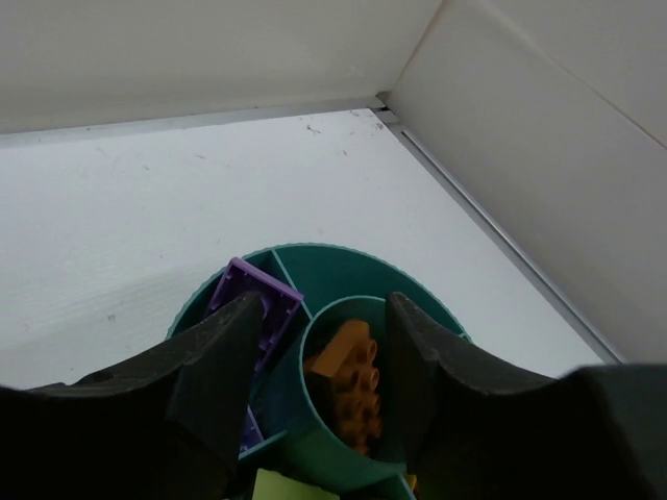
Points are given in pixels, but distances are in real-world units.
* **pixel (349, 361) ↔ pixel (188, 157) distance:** 25 centimeters.
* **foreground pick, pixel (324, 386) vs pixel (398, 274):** Pixel (324, 386).
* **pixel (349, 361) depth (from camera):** 15 centimeters.
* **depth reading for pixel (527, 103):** 45 centimeters.
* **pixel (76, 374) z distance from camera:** 21 centimeters.
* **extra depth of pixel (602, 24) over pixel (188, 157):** 6 centimeters.
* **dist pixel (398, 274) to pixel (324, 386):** 8 centimeters.
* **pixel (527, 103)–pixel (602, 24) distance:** 9 centimeters.
